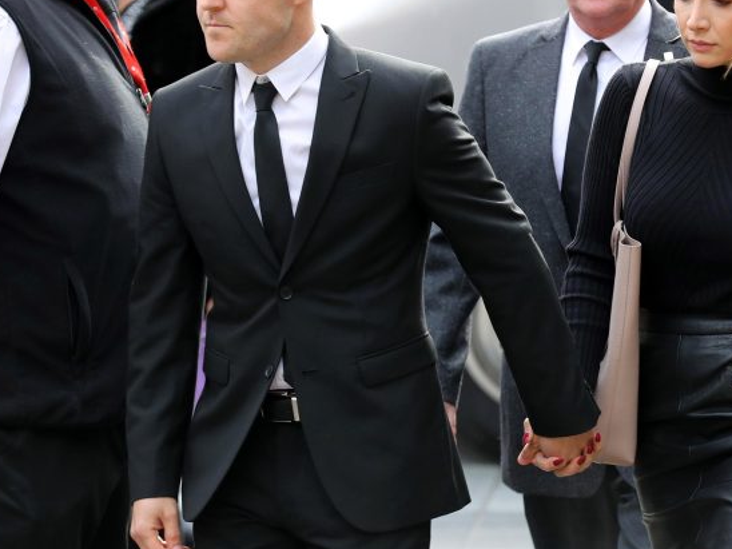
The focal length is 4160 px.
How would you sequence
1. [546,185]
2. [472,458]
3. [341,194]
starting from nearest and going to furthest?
1. [341,194]
2. [546,185]
3. [472,458]

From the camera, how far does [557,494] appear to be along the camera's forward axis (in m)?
9.65

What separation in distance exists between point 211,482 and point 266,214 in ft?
1.58

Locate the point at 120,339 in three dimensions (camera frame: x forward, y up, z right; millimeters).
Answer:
(8080, -127, -475)

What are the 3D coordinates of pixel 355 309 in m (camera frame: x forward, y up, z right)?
(7.31, -0.06, -0.02)

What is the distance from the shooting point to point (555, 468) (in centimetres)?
773

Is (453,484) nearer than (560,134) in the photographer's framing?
Yes

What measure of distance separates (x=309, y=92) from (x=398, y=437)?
63 cm

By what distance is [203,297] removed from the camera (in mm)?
7621

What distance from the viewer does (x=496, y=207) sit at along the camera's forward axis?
7468mm

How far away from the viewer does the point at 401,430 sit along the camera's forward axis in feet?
24.2

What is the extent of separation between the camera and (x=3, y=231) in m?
7.80

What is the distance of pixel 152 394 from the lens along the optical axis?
7403 millimetres

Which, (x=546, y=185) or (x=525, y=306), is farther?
(x=546, y=185)

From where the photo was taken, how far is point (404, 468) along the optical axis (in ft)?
24.2

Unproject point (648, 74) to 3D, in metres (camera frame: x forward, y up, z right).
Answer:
(8.07, 0.39, 0.55)

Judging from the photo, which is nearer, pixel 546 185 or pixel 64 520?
pixel 64 520

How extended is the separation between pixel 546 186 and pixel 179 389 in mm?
2327

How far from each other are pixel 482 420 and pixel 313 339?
8602mm

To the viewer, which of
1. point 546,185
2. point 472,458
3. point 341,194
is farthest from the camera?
point 472,458

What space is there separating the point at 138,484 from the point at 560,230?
7.92 feet

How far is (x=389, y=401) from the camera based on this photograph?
7361mm

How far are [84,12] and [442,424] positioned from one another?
1200 millimetres
